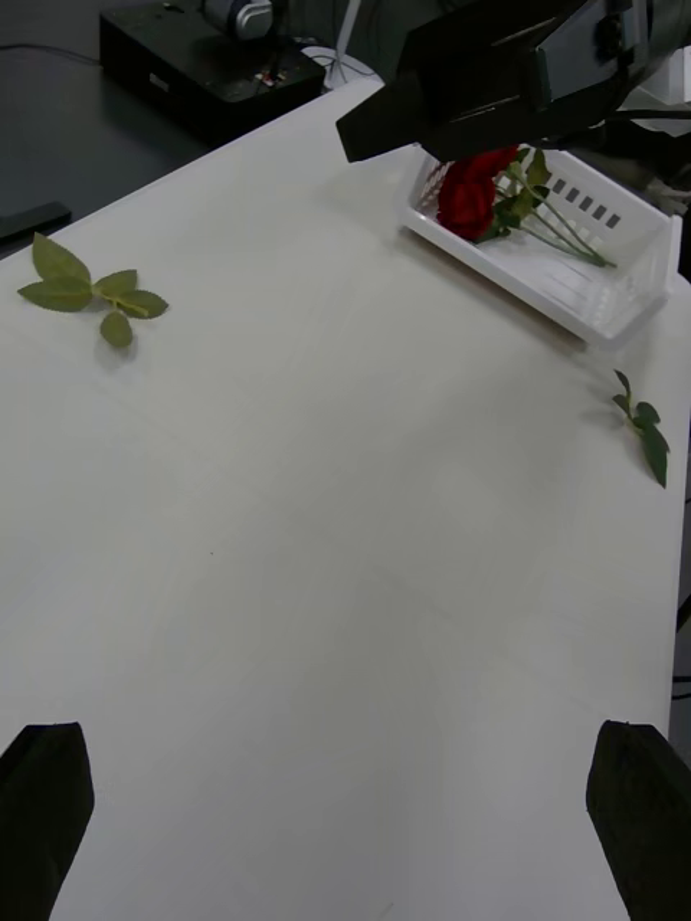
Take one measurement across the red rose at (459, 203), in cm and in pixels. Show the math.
Physical span ≈ 7.5 cm
Edges: (439, 198), (492, 212)
Span in pixels = √((492 − 439)² + (212 − 198)²) = 55 px
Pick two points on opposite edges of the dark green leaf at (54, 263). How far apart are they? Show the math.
Physical span ≈ 5.4 cm
Edges: (32, 250), (82, 280)
Span in pixels = √((82 − 32)² + (280 − 250)²) = 58 px
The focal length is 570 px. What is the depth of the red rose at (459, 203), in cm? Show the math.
Depth = focal length × physical span ÷ span in pixels = 570 × 7.5 ÷ 55 = 77.7 cm
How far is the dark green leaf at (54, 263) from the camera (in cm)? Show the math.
Depth = focal length × physical span ÷ span in pixels = 570 × 5.4 ÷ 58 = 53.1 cm
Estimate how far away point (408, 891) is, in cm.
35.2
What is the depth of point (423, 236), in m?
0.75
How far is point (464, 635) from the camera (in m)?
0.47
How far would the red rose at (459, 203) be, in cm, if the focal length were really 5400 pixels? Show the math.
Depth = focal length × physical span ÷ span in pixels = 5400 × 7.5 ÷ 55 = 736.4 cm
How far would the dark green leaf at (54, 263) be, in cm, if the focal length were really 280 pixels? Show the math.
Depth = focal length × physical span ÷ span in pixels = 280 × 5.4 ÷ 58 = 26.1 cm
